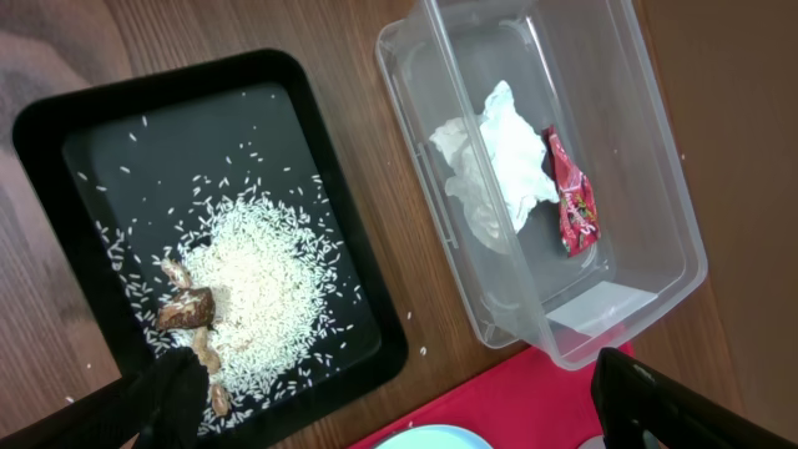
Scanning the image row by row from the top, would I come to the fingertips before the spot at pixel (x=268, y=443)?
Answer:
Yes.
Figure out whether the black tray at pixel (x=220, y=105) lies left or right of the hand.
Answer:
Left, no doubt.
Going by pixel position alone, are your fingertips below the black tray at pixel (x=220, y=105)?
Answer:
Yes.
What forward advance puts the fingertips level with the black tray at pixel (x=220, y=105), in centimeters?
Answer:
Roughly 25.9 cm ahead of the tips.
